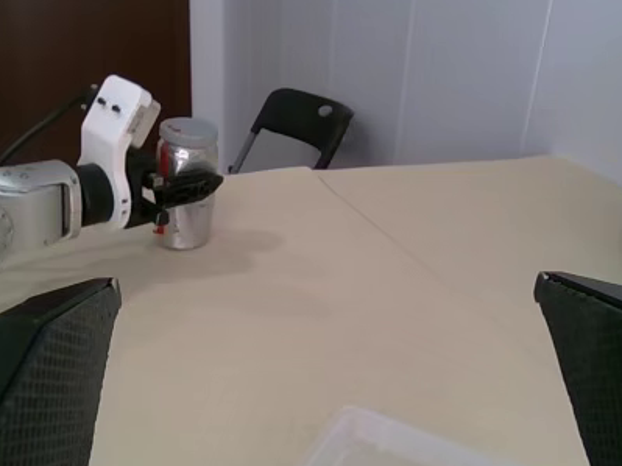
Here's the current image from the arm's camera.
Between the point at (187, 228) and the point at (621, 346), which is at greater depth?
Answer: the point at (187, 228)
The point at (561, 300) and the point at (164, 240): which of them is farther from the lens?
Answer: the point at (164, 240)
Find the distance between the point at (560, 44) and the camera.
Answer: about 905 millimeters
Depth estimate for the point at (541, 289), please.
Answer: about 105 millimeters
